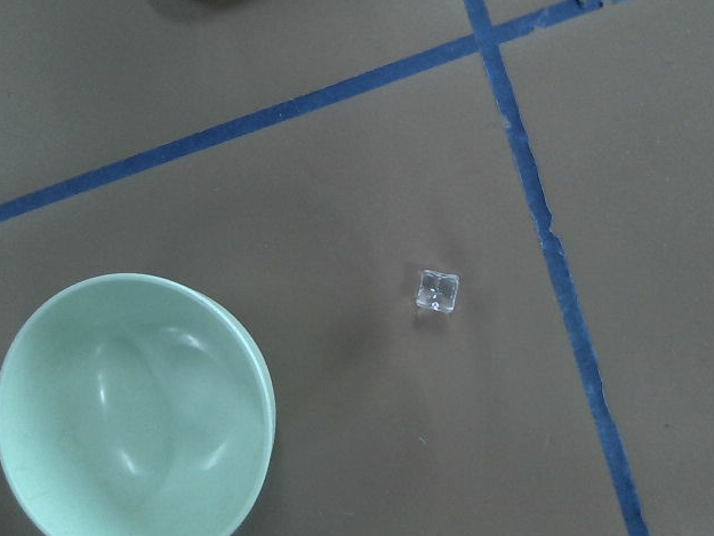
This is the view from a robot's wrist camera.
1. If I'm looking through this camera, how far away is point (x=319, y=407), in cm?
28.4 cm
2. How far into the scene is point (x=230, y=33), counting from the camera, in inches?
11.4 in
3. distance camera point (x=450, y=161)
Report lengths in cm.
27.4 cm
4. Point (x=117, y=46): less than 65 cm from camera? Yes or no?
yes
